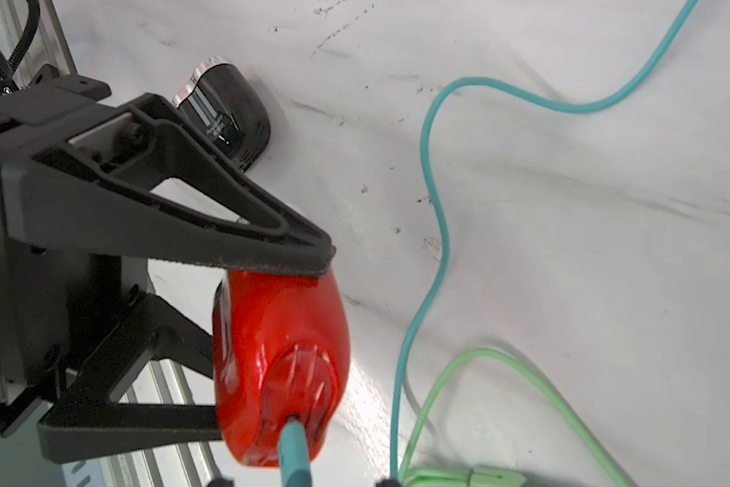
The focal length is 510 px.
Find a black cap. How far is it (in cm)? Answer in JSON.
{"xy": [229, 114], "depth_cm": 31.5}
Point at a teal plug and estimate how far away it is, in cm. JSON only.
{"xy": [294, 469], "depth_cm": 12.0}
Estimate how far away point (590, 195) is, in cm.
23.0
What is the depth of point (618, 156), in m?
0.23
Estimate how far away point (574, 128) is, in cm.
23.9
